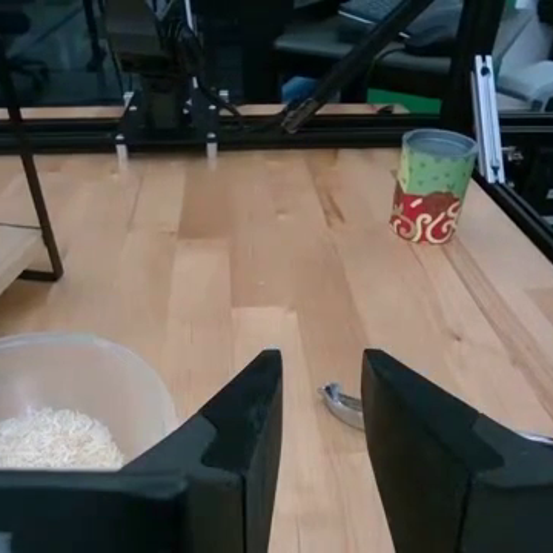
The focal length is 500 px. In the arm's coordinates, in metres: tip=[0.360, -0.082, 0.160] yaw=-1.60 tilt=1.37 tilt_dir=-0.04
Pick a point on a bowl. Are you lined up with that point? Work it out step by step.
Bowl: pixel (20, 374)
Where the gripper would land if lowered straight down: below the picture
Gap right in the picture ~ -0.144 m
Gap up in the picture ~ 0.123 m
Picture right, in the arm's axes = (cos(yaw), sin(yaw)) = (cos(-1.60), sin(-1.60)) = (-0.029, -1.000)
Picture up, in the arm's axes = (-sin(yaw), cos(yaw)) = (1.000, -0.029)
Move = gap right * picture right + gap up * picture up = -0.144 * (-0.029, -1.000) + 0.123 * (1.000, -0.029) = (0.127, 0.140) m
Goal = tip + move = (0.360, -0.082) + (0.127, 0.140) = (0.487, 0.058) m
Distance to move = sqrt(0.127**2 + 0.140**2) = 0.189 m
Lined up (within 0.02 m)? 0.189 >= 0.02, so no
